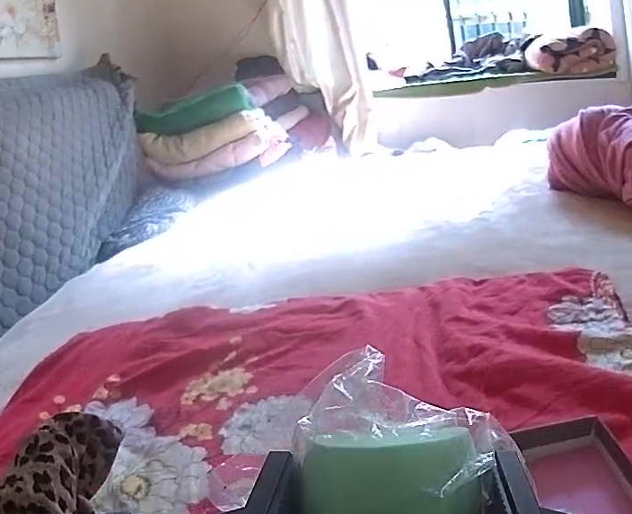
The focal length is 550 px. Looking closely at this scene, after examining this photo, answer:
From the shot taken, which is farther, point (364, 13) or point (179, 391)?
point (364, 13)

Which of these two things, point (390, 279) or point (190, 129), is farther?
point (190, 129)

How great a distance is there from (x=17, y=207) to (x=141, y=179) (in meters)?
0.737

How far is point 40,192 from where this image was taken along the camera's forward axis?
4.410 feet

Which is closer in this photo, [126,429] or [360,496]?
[360,496]

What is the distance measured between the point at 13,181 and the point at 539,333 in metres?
1.249

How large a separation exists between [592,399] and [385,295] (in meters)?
0.392

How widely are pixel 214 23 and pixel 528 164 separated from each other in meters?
2.011

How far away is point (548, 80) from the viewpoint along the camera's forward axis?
277.2 cm

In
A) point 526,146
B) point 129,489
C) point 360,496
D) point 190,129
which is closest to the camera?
point 360,496

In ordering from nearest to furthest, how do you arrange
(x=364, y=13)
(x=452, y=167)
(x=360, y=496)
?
1. (x=360, y=496)
2. (x=452, y=167)
3. (x=364, y=13)

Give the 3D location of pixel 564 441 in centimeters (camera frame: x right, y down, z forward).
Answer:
(20.0, 14.8, 40.0)

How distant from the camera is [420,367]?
591 mm

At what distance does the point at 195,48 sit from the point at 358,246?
7.270ft

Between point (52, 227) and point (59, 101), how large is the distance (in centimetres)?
48.1

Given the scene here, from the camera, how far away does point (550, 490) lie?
0.366 metres

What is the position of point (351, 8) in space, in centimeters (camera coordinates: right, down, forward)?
(14.2, -125.7, 260.5)

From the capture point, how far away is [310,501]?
106 mm

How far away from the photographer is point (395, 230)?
111.4 cm

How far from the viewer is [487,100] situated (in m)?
2.849

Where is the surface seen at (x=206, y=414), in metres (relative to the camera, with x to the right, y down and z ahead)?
(-0.126, 0.174, 0.602)

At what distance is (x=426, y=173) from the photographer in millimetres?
1585

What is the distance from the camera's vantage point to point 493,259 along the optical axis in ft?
2.825
